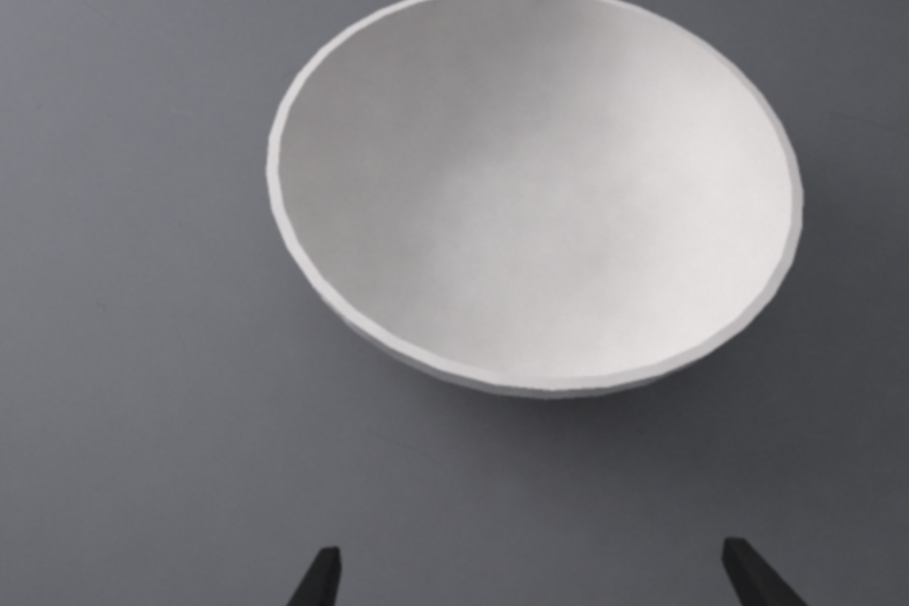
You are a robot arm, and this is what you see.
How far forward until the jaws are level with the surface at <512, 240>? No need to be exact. 0.12 metres.
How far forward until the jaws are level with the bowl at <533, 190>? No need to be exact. 0.14 metres.
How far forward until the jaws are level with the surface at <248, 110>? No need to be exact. 0.17 metres.
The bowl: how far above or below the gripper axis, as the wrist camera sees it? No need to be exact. 0.04 metres up.
